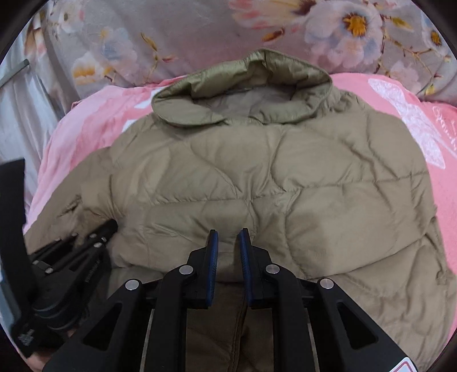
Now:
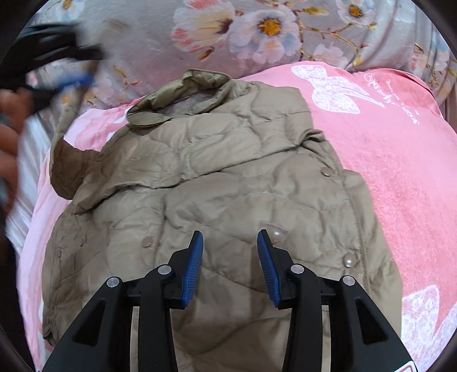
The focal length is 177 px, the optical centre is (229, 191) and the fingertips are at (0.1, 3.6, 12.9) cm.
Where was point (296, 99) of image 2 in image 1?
[414, 146]
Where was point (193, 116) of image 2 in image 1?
[269, 125]
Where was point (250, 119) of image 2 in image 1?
[374, 168]
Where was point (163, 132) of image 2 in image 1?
[220, 150]
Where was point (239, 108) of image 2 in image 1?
[351, 138]
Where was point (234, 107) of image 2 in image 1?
[342, 132]
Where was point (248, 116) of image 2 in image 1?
[370, 159]
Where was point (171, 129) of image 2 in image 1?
[236, 147]
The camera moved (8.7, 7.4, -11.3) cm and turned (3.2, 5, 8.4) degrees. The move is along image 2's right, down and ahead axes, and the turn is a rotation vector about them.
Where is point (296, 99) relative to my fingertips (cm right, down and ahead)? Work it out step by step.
In image 1: (414, 146)
Lens distortion: too large to triangulate
Depth: about 25.1 cm
Right of the camera: about 11.2 cm
Down from the camera: about -15.4 cm
From the fingertips = (right, down, depth) - fingertips = (11.2, -15.4, 25.1) - (0.1, 3.6, 12.9) = (11.1, -19.0, 12.2) cm
Would closing now pinch that exact spot? no
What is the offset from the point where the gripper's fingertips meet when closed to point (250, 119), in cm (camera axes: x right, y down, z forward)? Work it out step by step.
In image 1: (374, 168)
Lens distortion: too large to triangulate
Depth: about 25.1 cm
Right of the camera: about 3.2 cm
Down from the camera: about -10.9 cm
From the fingertips = (right, down, depth) - fingertips = (3.2, -10.9, 25.1) - (0.1, 3.6, 12.9) = (3.1, -14.5, 12.2) cm
Would closing now pinch that exact spot? no
